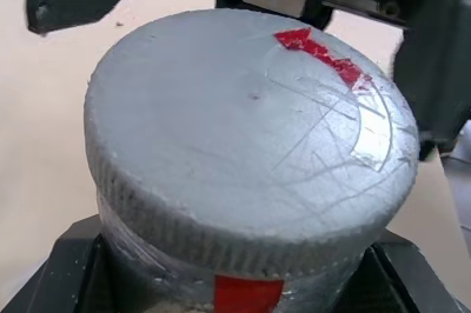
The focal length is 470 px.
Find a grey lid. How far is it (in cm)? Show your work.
Pixel: (234, 151)
Endpoints: (85, 118), (416, 170)
Apparent span = sqrt((416 - 85)^2 + (170 - 118)^2) = 335 px
Real span: about 4.6 cm
Distance = focal length * real span / apparent span = 470 * 4.6 / 335 = 6.5 cm
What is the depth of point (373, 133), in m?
0.065
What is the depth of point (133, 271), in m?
0.070
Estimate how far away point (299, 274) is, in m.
0.060
